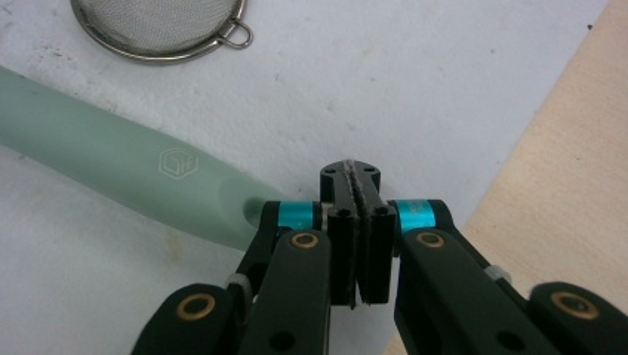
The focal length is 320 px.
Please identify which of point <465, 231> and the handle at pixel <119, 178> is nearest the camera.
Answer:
the handle at pixel <119, 178>
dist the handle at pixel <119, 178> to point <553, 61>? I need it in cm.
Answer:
17.6 centimeters
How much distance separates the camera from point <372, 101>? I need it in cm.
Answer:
12.7 centimeters
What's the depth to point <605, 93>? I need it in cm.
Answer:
15.3 centimeters
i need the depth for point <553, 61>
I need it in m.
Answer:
0.136 meters
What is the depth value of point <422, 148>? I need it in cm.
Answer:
12.1 centimeters
